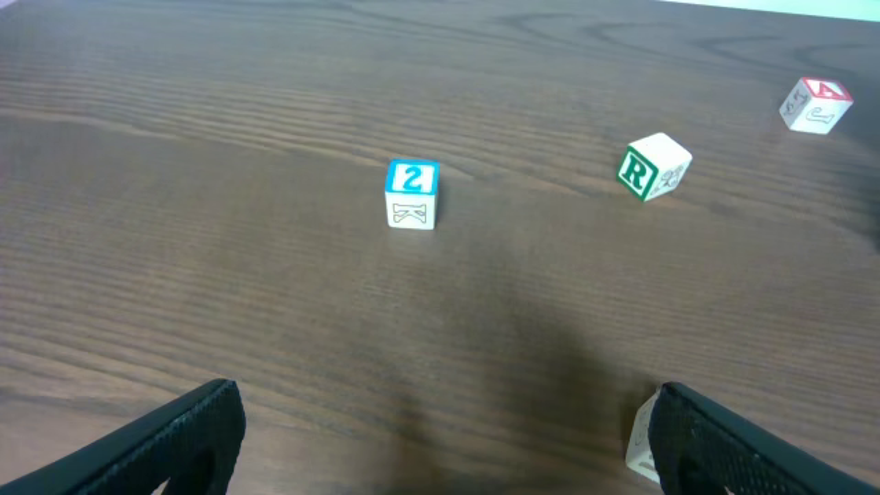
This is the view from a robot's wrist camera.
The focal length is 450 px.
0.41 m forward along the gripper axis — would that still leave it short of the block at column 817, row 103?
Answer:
no
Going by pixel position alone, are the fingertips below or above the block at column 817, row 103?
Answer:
In the image, the fingertips are below the block at column 817, row 103.
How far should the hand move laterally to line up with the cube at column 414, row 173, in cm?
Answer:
Maybe 1.7 cm to the left.
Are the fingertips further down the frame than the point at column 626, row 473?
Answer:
No.
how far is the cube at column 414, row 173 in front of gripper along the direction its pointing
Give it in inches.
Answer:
It's 7.3 in.
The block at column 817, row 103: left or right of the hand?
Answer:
Right for the block at column 817, row 103.
